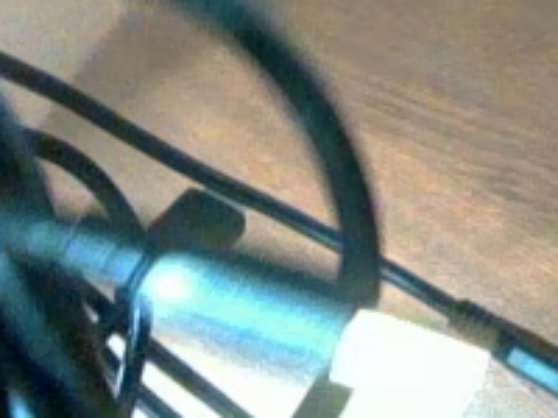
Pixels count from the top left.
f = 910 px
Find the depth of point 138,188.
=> 732 millimeters.
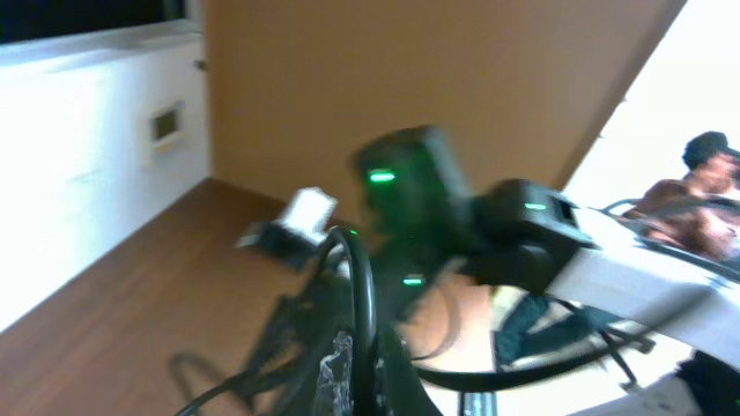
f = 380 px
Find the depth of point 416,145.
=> 266 millimeters.
